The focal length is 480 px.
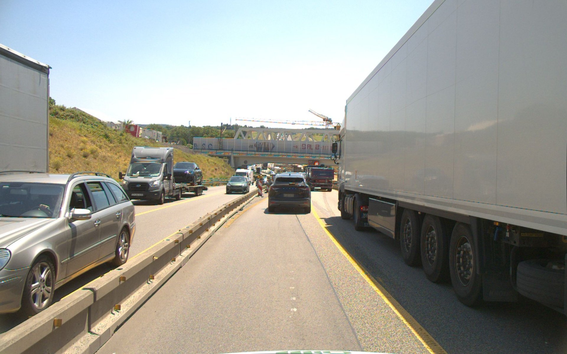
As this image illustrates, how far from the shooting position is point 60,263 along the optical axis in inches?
218

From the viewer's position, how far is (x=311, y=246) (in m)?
10.4

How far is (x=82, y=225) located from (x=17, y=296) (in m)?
1.36

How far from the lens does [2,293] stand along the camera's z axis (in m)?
4.95

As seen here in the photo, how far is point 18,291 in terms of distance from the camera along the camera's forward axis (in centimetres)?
507

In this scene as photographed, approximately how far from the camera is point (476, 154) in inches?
212

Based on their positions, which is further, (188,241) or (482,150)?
(188,241)

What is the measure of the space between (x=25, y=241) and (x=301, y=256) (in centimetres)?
509

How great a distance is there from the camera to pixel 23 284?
515cm

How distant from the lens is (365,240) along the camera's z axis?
38.2 feet

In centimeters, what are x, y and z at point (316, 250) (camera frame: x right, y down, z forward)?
(58, 149, 973)

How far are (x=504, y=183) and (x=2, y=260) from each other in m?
5.06

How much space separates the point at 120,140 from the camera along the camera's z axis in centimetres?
5828

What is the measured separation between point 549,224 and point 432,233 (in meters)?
3.51

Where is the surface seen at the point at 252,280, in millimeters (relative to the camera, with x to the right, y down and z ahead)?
(-516, 1477, 6969)

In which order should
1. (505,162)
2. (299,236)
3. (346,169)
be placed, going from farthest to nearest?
1. (346,169)
2. (299,236)
3. (505,162)

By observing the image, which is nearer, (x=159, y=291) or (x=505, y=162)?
(x=505, y=162)

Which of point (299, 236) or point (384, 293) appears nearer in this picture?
point (384, 293)

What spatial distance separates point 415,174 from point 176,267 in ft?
13.3

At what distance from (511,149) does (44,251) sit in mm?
5004

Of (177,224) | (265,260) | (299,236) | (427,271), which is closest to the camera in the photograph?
(427,271)

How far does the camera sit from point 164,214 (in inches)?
723

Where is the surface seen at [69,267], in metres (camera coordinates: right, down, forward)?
(-2.59, 1.05, 5.65)
